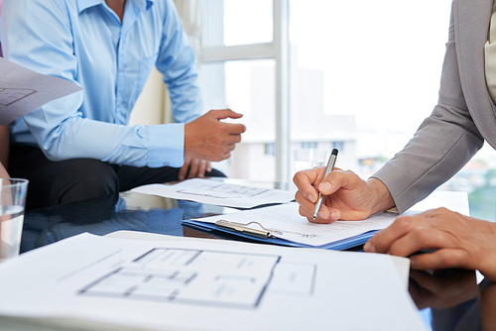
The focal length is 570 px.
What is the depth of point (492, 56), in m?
0.914
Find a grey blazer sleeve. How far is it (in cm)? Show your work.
Location: (434, 141)
Edge pixels: (401, 212), (452, 10)
Apparent size = sqrt((452 - 401)^2 + (212 - 10)^2) = 208 px
Physical size ≈ 34.3 cm
Distance from the camera = focal length * physical size / apparent size = 570 * 34.3 / 208 = 94.0 cm
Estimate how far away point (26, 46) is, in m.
1.207
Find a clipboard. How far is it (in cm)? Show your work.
Location: (272, 236)
Edge pixels: (183, 224), (365, 242)
Apparent size = sqrt((365 - 183)^2 + (242 - 224)^2) = 183 px
Physical size ≈ 24.1 cm
Distance from the camera = focal length * physical size / apparent size = 570 * 24.1 / 183 = 75.1 cm
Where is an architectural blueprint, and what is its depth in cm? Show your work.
Location: (217, 192)
Edge pixels: (134, 188), (293, 198)
Apparent size = sqrt((293 - 134)^2 + (198 - 188)^2) = 159 px
Physical size ≈ 30.1 cm
Distance from the camera = focal length * physical size / apparent size = 570 * 30.1 / 159 = 107.9 cm
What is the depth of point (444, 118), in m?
0.958
